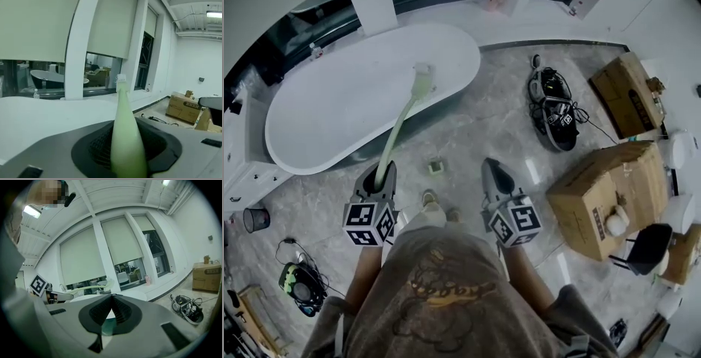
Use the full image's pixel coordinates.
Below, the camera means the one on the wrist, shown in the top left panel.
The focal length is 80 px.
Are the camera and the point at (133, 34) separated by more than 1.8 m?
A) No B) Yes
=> A
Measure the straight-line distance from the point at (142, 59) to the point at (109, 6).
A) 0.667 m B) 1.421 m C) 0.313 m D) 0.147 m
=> B
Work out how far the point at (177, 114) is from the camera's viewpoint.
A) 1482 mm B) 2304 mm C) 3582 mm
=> A
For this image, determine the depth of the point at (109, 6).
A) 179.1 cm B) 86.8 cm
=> B
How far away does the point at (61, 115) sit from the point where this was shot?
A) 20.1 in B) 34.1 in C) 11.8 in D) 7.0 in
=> B
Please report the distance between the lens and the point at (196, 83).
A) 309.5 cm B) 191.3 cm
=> B
